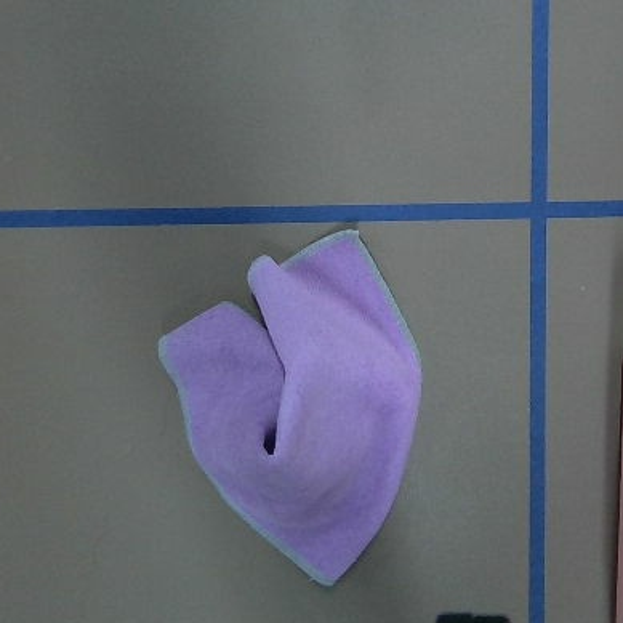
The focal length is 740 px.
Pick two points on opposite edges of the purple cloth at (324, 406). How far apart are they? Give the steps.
Real size ≈ 14.3 cm
Edges: (203, 467), (419, 359)
Size in the image = √((419 − 203)² + (467 − 359)²) = 241 px
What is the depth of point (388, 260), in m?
0.450
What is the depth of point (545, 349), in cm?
46.0
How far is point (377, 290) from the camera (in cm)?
44.7
